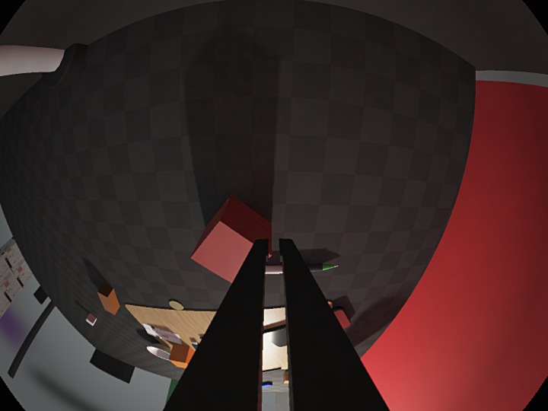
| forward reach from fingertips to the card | 9 cm |
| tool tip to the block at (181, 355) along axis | 6 cm |
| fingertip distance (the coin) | 26 cm |
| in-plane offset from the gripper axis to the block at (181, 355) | 20 cm to the left, 36 cm down |
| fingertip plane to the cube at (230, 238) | 3 cm |
